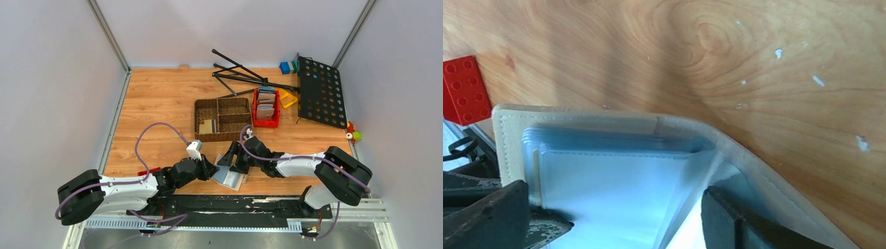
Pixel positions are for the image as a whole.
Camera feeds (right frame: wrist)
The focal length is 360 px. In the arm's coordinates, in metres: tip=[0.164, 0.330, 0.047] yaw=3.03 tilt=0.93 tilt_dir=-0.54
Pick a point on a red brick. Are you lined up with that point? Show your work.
Red brick: at (457, 89)
Where the gripper would land if it went straight down: (615, 189)
Gap right in the image ≈ -0.258 m
Gap up in the image ≈ -0.034 m, ignoring height (the point only appears above the landing spot because of the viewpoint)
Image right, in the arm's axes = (cos(yaw), sin(yaw)) = (cos(3.03), sin(3.03)) = (-0.994, 0.111)
Image up, in the arm's axes = (-sin(yaw), cos(yaw)) = (-0.111, -0.994)
Move = gap right · image right + gap up · image up = -0.258 · (-0.994, 0.111) + (-0.034) · (-0.111, -0.994) = (0.260, 0.005) m
Goal = tip + move = (0.164, 0.330) + (0.260, 0.005) = (0.424, 0.335) m
Length of the move = √(0.260² + 0.005²) = 0.260 m
Lined up (within 0.02 m)? 0.260 ≥ 0.02, so no
